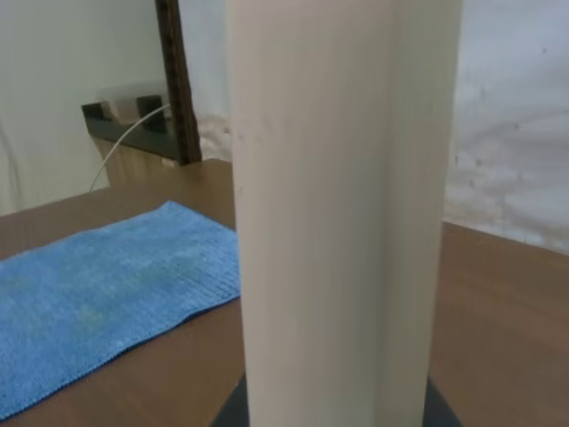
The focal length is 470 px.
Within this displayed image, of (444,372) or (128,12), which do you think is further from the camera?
(128,12)

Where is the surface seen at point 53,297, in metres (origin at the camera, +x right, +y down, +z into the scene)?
(-0.232, 0.086, 0.491)

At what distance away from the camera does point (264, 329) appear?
0.208ft

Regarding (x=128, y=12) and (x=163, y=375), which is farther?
(x=128, y=12)

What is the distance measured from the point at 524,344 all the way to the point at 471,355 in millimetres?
44

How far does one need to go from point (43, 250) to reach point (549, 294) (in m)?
0.58

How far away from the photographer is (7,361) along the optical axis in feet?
1.31

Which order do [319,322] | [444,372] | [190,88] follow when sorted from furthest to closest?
1. [190,88]
2. [444,372]
3. [319,322]

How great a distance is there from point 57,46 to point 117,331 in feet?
4.52

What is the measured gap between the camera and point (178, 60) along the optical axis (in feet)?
3.14

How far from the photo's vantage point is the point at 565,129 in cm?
41.9

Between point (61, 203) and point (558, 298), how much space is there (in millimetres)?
734

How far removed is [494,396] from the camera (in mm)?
291

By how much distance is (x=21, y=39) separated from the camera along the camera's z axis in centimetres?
146.4

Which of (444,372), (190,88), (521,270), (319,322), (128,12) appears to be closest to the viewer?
(319,322)

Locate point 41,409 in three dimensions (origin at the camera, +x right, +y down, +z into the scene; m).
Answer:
(-0.172, 0.140, 0.343)

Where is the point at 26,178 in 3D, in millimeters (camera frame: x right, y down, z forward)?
(-807, -110, 1552)

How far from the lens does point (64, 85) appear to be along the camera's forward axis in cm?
155.9

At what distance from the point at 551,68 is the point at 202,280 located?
39.8 cm

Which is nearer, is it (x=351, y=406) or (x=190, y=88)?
(x=351, y=406)

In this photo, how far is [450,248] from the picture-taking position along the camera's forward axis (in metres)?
0.49

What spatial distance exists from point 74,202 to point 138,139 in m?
0.48

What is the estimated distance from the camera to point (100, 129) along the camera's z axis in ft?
5.01
